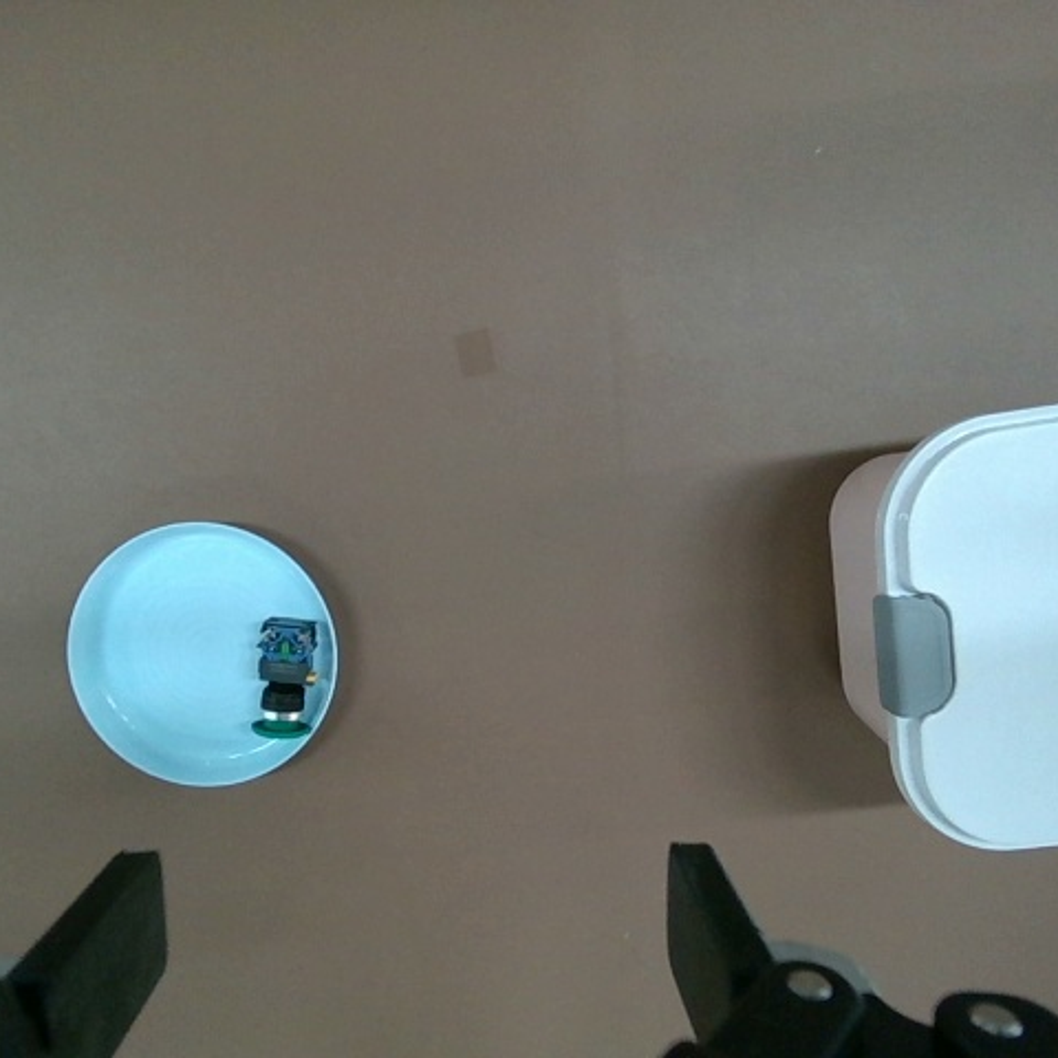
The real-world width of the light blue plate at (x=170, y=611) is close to 18.2 cm.
